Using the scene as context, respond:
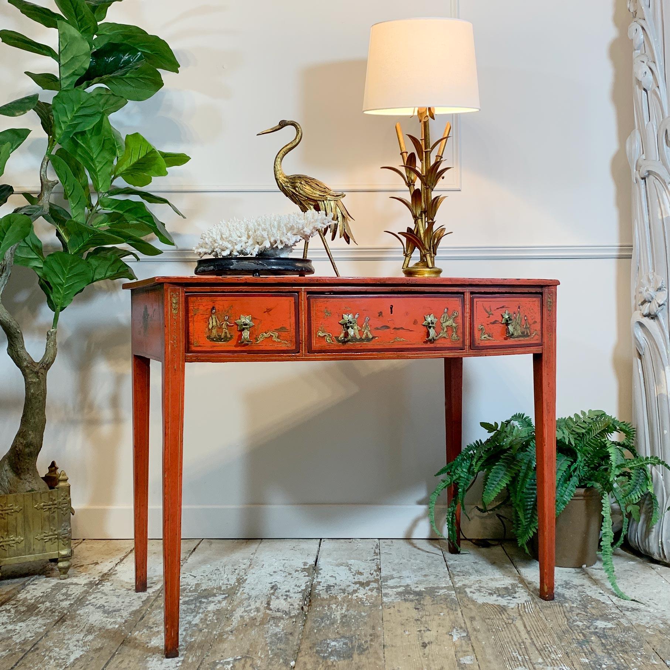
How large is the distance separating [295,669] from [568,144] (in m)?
1.73

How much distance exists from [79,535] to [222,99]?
148 centimetres

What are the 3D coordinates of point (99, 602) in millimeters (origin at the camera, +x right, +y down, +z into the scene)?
(-585, 665, 1715)

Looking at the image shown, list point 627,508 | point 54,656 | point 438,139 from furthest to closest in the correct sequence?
1. point 438,139
2. point 627,508
3. point 54,656

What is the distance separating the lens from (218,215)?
2209mm

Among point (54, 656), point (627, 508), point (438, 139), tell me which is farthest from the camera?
point (438, 139)

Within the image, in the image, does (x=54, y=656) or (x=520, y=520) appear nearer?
(x=54, y=656)

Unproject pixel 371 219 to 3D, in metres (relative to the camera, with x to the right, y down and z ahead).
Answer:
(0.12, -0.37, 2.21)

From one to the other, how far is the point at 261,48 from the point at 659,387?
5.22 ft

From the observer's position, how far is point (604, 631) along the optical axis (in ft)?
4.94

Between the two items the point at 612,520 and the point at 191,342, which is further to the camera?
the point at 612,520

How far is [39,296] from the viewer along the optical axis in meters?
2.23

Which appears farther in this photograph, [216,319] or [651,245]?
[651,245]

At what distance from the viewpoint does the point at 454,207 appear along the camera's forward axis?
7.23ft

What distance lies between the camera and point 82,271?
188 cm

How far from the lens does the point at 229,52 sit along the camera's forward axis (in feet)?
7.20

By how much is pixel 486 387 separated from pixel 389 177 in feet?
2.44

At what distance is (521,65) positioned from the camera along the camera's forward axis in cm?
219

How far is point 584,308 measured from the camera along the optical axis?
7.29 feet

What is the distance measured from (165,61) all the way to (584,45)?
1296 mm

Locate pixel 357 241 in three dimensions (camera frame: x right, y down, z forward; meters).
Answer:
(0.07, -0.30, 2.21)

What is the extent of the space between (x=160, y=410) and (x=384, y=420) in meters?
0.74

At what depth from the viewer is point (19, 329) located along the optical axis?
1.93 metres
